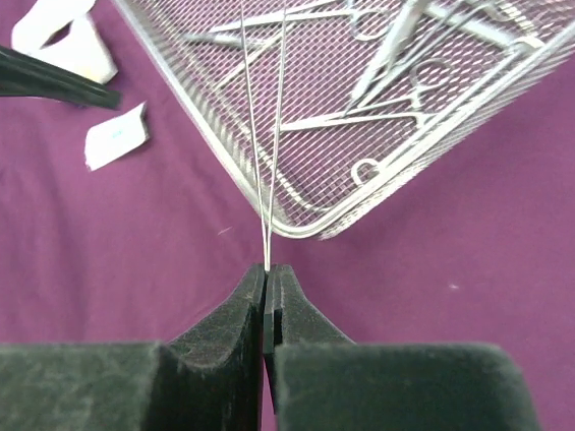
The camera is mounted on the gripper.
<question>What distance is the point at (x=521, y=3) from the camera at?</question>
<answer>29.1 centimetres.</answer>
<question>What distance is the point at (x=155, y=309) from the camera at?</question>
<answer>32.8 centimetres.</answer>
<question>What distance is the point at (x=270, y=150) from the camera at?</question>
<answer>32.4 centimetres.</answer>
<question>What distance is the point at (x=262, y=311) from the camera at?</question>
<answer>9.9 centimetres.</answer>
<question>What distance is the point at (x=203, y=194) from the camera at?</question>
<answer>33.6 centimetres.</answer>
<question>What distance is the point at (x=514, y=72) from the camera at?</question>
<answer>21.8 centimetres.</answer>
